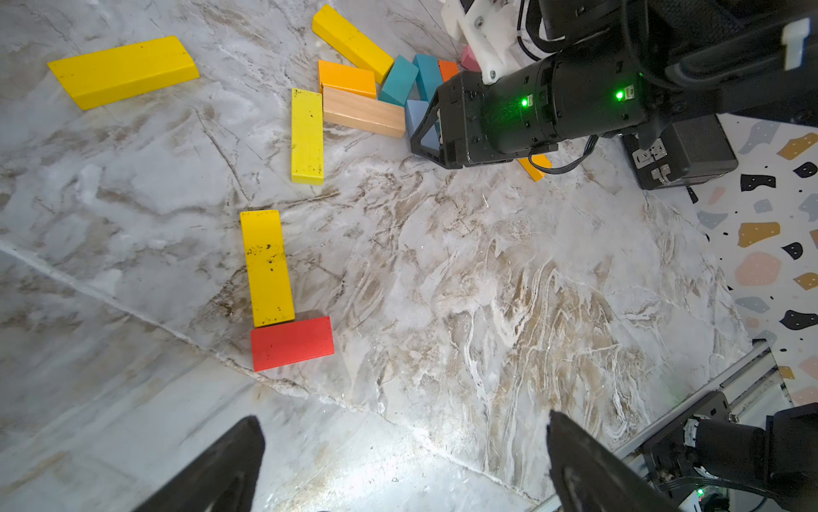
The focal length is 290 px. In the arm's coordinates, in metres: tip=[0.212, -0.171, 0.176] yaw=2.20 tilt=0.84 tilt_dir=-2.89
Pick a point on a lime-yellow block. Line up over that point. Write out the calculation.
Lime-yellow block: at (308, 105)
Where the gripper would land: (329, 388)
Error right in the picture ≈ -0.040 m
Error up in the picture ≈ 0.246 m
Picture right, in the arm's axes = (cos(yaw), sin(yaw)) = (cos(2.20), sin(2.20)) = (-0.589, 0.808)
Picture up, in the arm's axes = (-sin(yaw), cos(yaw)) = (-0.808, -0.589)
Move = error right × picture right + error up × picture up = -0.040 × (-0.589, 0.808) + 0.246 × (-0.808, -0.589) = (-0.175, -0.177) m
Goal = tip + move = (0.212, -0.171) + (-0.175, -0.177) = (0.037, -0.348) m
Length of the move = √((-0.175)² + (-0.177)²) = 0.249 m
Lined up before the move (within 0.02 m)? 0.249 ≥ 0.02, so no
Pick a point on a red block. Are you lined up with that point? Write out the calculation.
Red block: at (285, 344)
Where the gripper would land: (329, 388)
Error right in the picture ≈ -0.038 m
Error up in the picture ≈ 0.033 m
Picture right, in the arm's axes = (cos(yaw), sin(yaw)) = (cos(2.20), sin(2.20)) = (-0.589, 0.808)
Picture up, in the arm's axes = (-sin(yaw), cos(yaw)) = (-0.808, -0.589)
Move = error right × picture right + error up × picture up = -0.038 × (-0.589, 0.808) + 0.033 × (-0.808, -0.589) = (-0.004, -0.050) m
Goal = tip + move = (0.212, -0.171) + (-0.004, -0.050) = (0.208, -0.221) m
Length of the move = √((-0.004)² + (-0.050)²) = 0.050 m
Lined up (within 0.02 m)? 0.050 ≥ 0.02, so no
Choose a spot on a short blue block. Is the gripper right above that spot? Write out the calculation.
Short blue block: at (396, 89)
Where the gripper would land: (329, 388)
Error right in the picture ≈ 0.051 m
Error up in the picture ≈ 0.297 m
Picture right, in the arm's axes = (cos(yaw), sin(yaw)) = (cos(2.20), sin(2.20)) = (-0.589, 0.808)
Picture up, in the arm's axes = (-sin(yaw), cos(yaw)) = (-0.808, -0.589)
Move = error right × picture right + error up × picture up = 0.051 × (-0.589, 0.808) + 0.297 × (-0.808, -0.589) = (-0.270, -0.134) m
Goal = tip + move = (0.212, -0.171) + (-0.270, -0.134) = (-0.058, -0.305) m
Length of the move = √((-0.270)² + (-0.134)²) = 0.301 m
Lined up (within 0.02 m)? 0.301 ≥ 0.02, so no
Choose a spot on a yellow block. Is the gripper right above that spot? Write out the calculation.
Yellow block: at (103, 77)
Where the gripper would land: (329, 388)
Error right in the picture ≈ -0.190 m
Error up in the picture ≈ 0.220 m
Picture right, in the arm's axes = (cos(yaw), sin(yaw)) = (cos(2.20), sin(2.20)) = (-0.589, 0.808)
Picture up, in the arm's axes = (-sin(yaw), cos(yaw)) = (-0.808, -0.589)
Move = error right × picture right + error up × picture up = -0.190 × (-0.589, 0.808) + 0.220 × (-0.808, -0.589) = (-0.066, -0.283) m
Goal = tip + move = (0.212, -0.171) + (-0.066, -0.283) = (0.146, -0.454) m
Length of the move = √((-0.066)² + (-0.283)²) = 0.291 m
Lined up (within 0.02 m)? 0.291 ≥ 0.02, so no
